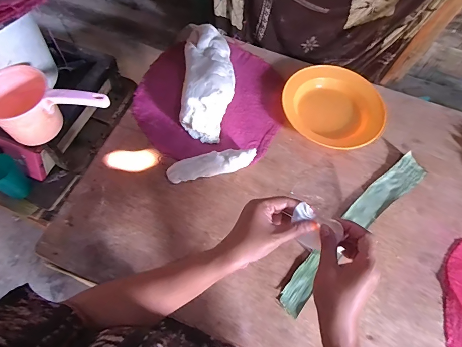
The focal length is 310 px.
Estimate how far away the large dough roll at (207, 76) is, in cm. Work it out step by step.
Edges: (209, 24), (206, 143)
Actual size ≈ 26.1 cm
Size in pixels = √((209 − 206)² + (143 − 24)²) = 119 px
Depth = focal length × actual size ÷ size in pixels = 310 × 26.1 ÷ 119 = 68.0 cm
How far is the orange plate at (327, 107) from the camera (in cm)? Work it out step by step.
Edges: (282, 107), (385, 107)
Actual size ≈ 23.3 cm
Size in pixels = 385 − 282 = 103 px
Depth = focal length × actual size ÷ size in pixels = 310 × 23.3 ÷ 103 = 70.1 cm
